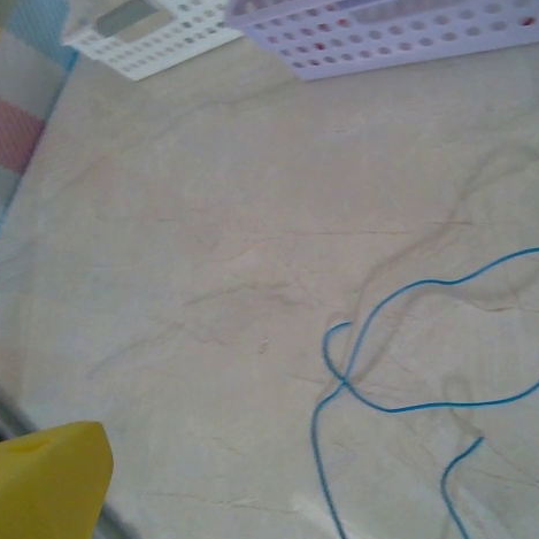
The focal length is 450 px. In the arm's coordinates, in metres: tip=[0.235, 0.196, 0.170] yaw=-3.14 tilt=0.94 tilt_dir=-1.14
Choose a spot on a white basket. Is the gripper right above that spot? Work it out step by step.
White basket: pixel (183, 27)
Where the gripper would land: (494, 444)
Offset right in the image ≈ -0.220 m
Offset up in the image ≈ 0.367 m
Image right, in the arm's axes = (cos(yaw), sin(yaw)) = (cos(-3.14), sin(-3.14)) = (-1.000, -0.002)
Image up, in the arm's axes = (-sin(yaw), cos(yaw)) = (0.002, -1.000)
Move = offset right × image right + offset up × image up = -0.220 × (-1.000, -0.002) + 0.367 × (0.002, -1.000) = (0.221, -0.367) m
Target = tip + move = (0.235, 0.196) + (0.221, -0.367) = (0.456, -0.171) m
Distance to move = √(0.221² + (-0.367)²) = 0.428 m
Lined up (within 0.02 m)? 0.428 ≥ 0.02, so no
